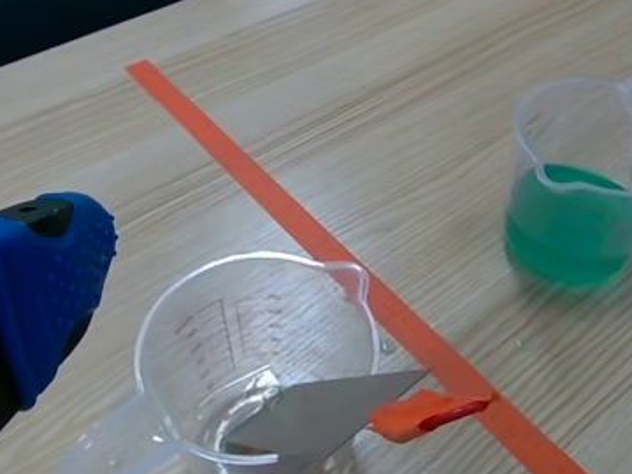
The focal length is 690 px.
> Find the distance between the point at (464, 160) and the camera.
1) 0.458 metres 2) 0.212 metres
1
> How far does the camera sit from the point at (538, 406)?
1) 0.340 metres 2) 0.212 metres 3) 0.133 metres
1
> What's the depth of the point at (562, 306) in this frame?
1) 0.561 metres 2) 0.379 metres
2
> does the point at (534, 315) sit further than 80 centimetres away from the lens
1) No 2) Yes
1
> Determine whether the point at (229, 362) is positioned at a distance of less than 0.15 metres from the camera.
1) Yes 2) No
2
